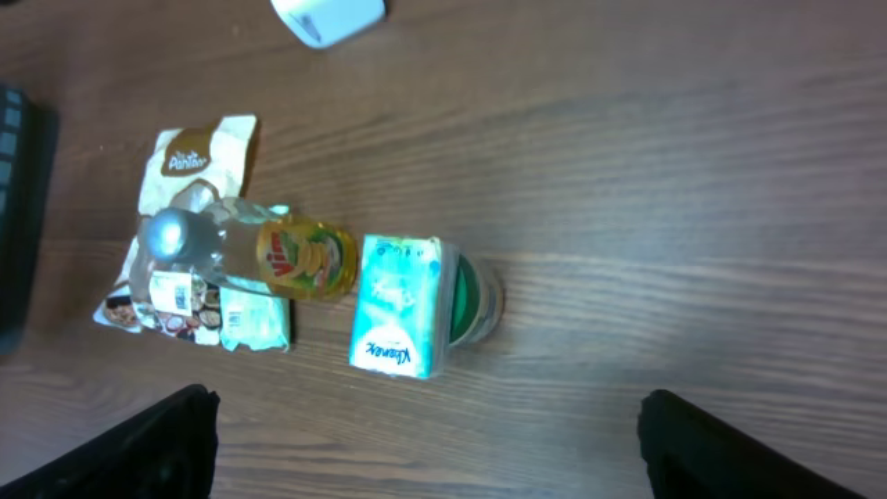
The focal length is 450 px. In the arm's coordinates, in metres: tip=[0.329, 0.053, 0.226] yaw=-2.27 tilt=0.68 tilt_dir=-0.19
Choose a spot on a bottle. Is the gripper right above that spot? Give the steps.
Bottle: at (259, 251)
Where the gripper would land: (564, 346)
Gap right in the picture ≈ -0.174 m
Gap up in the picture ≈ 0.060 m
Picture right, in the arm's axes = (cos(yaw), sin(yaw)) = (cos(-2.27), sin(-2.27)) = (-0.644, -0.765)
Picture up, in the arm's axes = (-sin(yaw), cos(yaw)) = (0.765, -0.644)
Move = gap right * picture right + gap up * picture up = -0.174 * (-0.644, -0.765) + 0.060 * (0.765, -0.644) = (0.158, 0.094) m
New position = tip + move = (0.329, 0.053) + (0.158, 0.094) = (0.487, 0.147) m
Length of the move = sqrt(0.158^2 + 0.094^2) = 0.184 m
Lined up (within 0.02 m)? 0.184 >= 0.02, so no
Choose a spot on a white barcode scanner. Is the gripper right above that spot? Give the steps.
White barcode scanner: at (327, 27)
Where the gripper would land: (564, 346)
Gap right in the picture ≈ -0.198 m
Gap up in the picture ≈ 0.282 m
Picture right, in the arm's axes = (cos(yaw), sin(yaw)) = (cos(-2.27), sin(-2.27)) = (-0.644, -0.765)
Picture up, in the arm's axes = (-sin(yaw), cos(yaw)) = (0.765, -0.644)
Move = gap right * picture right + gap up * picture up = -0.198 * (-0.644, -0.765) + 0.282 * (0.765, -0.644) = (0.343, -0.030) m
New position = tip + move = (0.329, 0.053) + (0.343, -0.030) = (0.672, 0.023) m
Length of the move = sqrt(0.343^2 + (-0.030)^2) = 0.344 m
Lined up (within 0.02 m)? 0.344 >= 0.02, so no
